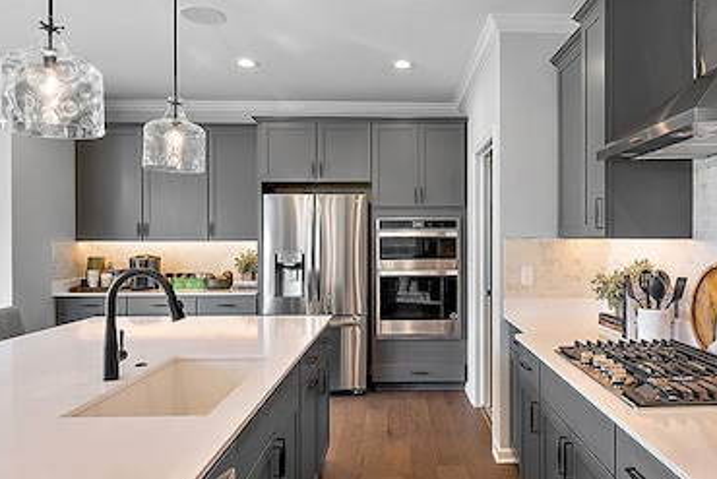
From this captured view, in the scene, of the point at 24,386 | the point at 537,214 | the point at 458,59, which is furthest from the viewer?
the point at 458,59

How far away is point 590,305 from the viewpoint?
3544 millimetres

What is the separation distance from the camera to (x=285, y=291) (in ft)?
18.0

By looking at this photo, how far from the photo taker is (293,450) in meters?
2.50

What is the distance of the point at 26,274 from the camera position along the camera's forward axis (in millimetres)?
5189

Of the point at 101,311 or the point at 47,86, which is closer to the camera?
the point at 47,86

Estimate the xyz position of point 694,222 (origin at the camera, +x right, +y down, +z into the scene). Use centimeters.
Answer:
(146, -8, 263)

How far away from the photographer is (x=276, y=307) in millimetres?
5505

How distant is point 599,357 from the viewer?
2.21 meters

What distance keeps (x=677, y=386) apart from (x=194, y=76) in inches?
170

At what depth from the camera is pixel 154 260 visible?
621 cm

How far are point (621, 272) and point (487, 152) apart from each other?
5.17 feet

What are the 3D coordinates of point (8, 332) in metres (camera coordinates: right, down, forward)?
(-1.83, 0.49, 3.52)

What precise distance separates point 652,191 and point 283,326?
188 centimetres

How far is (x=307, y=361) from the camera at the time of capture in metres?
2.88

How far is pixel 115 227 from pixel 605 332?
463cm

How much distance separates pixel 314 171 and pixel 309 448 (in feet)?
10.2

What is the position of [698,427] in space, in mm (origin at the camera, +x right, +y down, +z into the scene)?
(820, 453, 1464)

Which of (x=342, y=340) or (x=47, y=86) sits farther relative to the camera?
(x=342, y=340)

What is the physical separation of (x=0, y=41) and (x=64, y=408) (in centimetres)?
346

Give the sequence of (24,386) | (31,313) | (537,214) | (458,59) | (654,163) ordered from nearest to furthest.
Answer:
(24,386)
(654,163)
(537,214)
(458,59)
(31,313)

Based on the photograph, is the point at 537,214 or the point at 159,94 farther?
the point at 159,94

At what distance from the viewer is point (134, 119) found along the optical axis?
19.8ft
